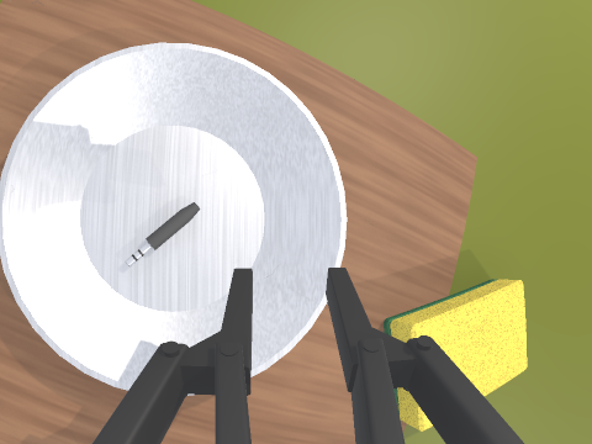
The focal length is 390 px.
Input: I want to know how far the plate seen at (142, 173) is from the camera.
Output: ~17.2 centimeters
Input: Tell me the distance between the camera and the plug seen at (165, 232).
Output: ~16.7 centimeters
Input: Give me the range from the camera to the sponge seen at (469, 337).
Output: ~20.7 centimeters
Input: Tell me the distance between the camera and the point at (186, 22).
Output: ~18.9 centimeters
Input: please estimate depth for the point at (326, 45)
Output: ~22.1 centimeters
